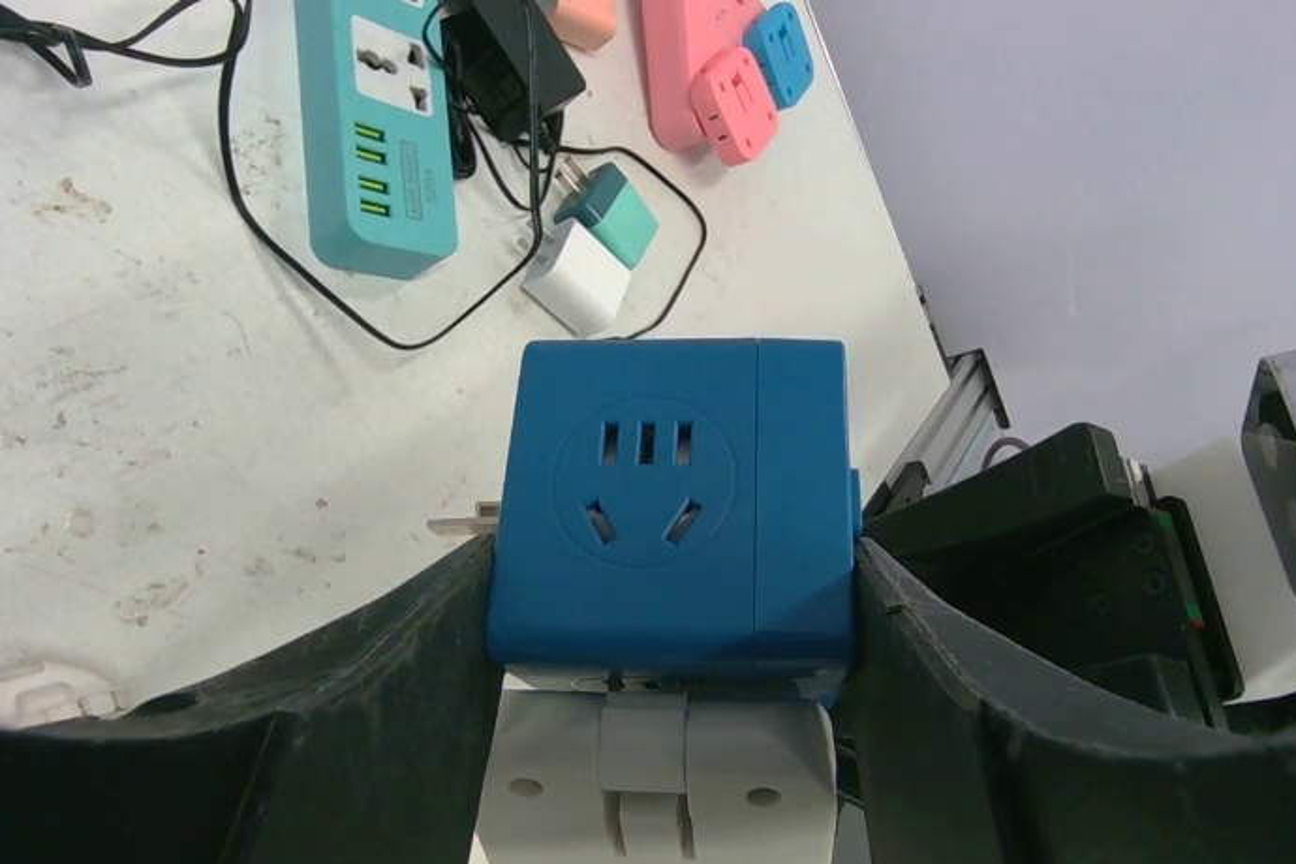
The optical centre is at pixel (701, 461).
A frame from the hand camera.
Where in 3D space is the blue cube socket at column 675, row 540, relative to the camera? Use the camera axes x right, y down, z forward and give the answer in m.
(-0.004, 0.013, 0.133)
